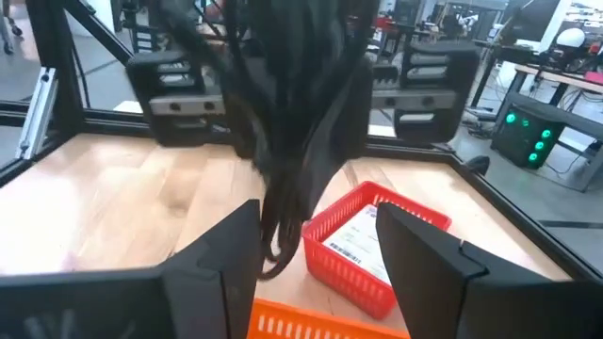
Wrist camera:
how far till the fingertips are even with the white printed card at (363, 247)
In centimeters, please. Answer in a sentence.
=> Measured along the approach axis, the fingertips are short of the white printed card at (363, 247) by 18.4 centimeters.
What is the vertical displacement of the white printed card at (363, 247) from the gripper axis in the gripper frame in centimeters? Answer in a sentence.
=> For the arm to point straight at the white printed card at (363, 247), its up/down shift in the gripper's own frame is 13.8 centimeters down.
sideways move needed to align with the white printed card at (363, 247) in centimeters? Answer in a sentence.
=> The side offset from the fingertips to the white printed card at (363, 247) works out to 5.6 centimeters right.
